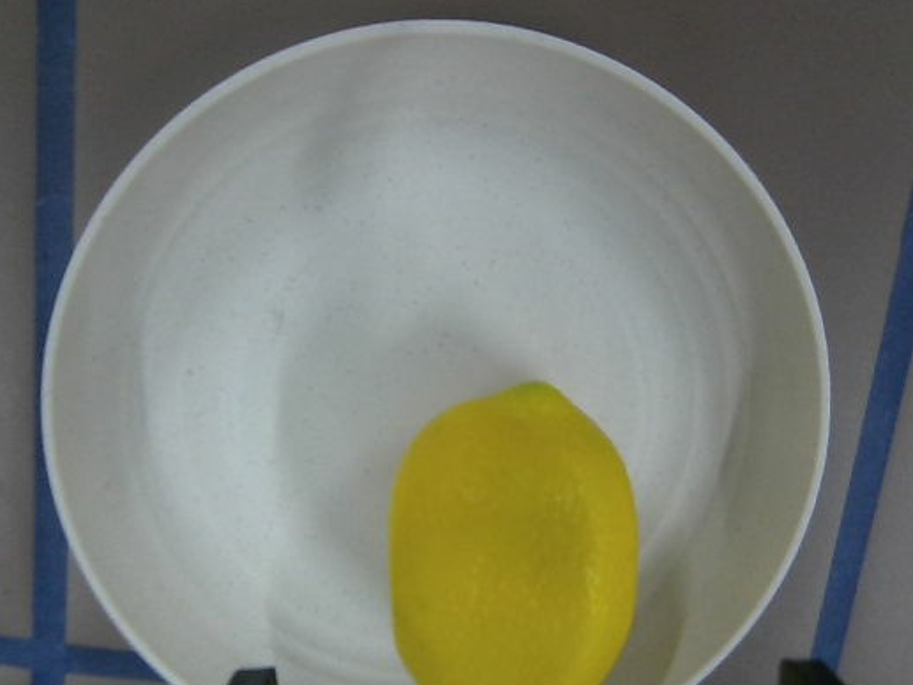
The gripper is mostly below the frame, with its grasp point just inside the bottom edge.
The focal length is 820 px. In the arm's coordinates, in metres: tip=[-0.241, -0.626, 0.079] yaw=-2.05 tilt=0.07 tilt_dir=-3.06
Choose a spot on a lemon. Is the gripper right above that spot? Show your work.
Lemon: at (511, 555)
Where the gripper would land: (512, 629)
Gap right in the picture ≈ 0.001 m
Gap up in the picture ≈ 0.016 m
Picture right, in the arm's axes = (cos(yaw), sin(yaw)) = (cos(-2.05), sin(-2.05)) = (-0.461, -0.887)
Picture up, in the arm's axes = (-sin(yaw), cos(yaw)) = (0.887, -0.461)
Move = gap right · picture right + gap up · picture up = 0.001 · (-0.461, -0.887) + 0.016 · (0.887, -0.461) = (0.014, -0.008) m
New position = tip + move = (-0.241, -0.626) + (0.014, -0.008) = (-0.227, -0.634) m
Length of the move = √(0.014² + (-0.008)²) = 0.016 m
Lined up (within 0.02 m)? 0.016 < 0.02, so yes
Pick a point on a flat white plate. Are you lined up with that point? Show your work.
Flat white plate: at (248, 315)
Where the gripper would land: (512, 629)
Gap right in the picture ≈ -0.065 m
Gap up in the picture ≈ 0.067 m
Picture right, in the arm's axes = (cos(yaw), sin(yaw)) = (cos(-2.05), sin(-2.05)) = (-0.461, -0.887)
Picture up, in the arm's axes = (-sin(yaw), cos(yaw)) = (0.887, -0.461)
Move = gap right · picture right + gap up · picture up = -0.065 · (-0.461, -0.887) + 0.067 · (0.887, -0.461) = (0.089, 0.027) m
New position = tip + move = (-0.241, -0.626) + (0.089, 0.027) = (-0.152, -0.599) m
Length of the move = √(0.089² + 0.027²) = 0.093 m
Lined up (within 0.02 m)? 0.093 ≥ 0.02, so no
